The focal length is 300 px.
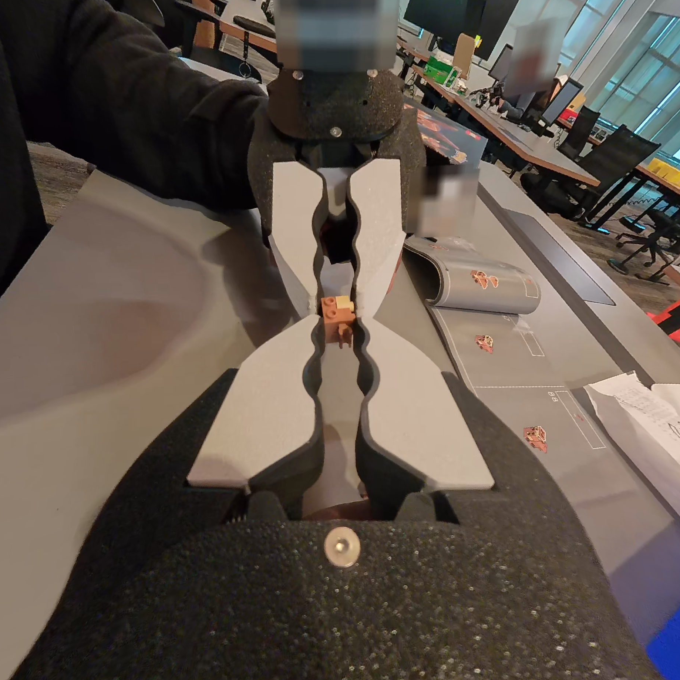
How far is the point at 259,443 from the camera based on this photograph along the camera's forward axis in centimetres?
7.1

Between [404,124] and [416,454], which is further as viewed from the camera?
[404,124]

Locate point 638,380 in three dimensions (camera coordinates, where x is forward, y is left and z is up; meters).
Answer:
(0.325, -0.328, -0.045)

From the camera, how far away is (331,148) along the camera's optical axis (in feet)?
0.53

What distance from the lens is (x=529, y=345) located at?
31.4 centimetres

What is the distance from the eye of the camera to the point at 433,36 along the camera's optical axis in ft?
15.56

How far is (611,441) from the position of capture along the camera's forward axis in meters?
0.27

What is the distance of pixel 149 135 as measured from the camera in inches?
10.06

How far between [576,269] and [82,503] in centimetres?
66.8

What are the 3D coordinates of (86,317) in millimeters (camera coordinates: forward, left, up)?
(189, 160, 14)

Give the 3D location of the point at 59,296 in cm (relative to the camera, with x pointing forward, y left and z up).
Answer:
(19.2, 18.0, 2.7)

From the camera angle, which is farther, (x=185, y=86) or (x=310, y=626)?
(x=185, y=86)

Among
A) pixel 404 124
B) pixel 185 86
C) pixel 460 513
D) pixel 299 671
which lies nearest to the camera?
pixel 299 671

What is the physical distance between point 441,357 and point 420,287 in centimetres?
9.2

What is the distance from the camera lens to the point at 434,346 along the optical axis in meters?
0.27

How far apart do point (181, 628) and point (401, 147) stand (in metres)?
0.19

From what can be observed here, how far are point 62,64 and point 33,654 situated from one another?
36.7 cm

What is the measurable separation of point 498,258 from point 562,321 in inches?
4.84

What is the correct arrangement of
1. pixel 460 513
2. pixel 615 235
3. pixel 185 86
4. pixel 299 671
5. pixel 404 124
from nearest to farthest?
pixel 299 671
pixel 460 513
pixel 404 124
pixel 185 86
pixel 615 235

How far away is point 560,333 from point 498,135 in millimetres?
2419

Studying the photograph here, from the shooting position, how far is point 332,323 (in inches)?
5.36

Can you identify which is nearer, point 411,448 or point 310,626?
point 310,626

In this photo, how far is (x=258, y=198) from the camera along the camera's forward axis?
15.5cm
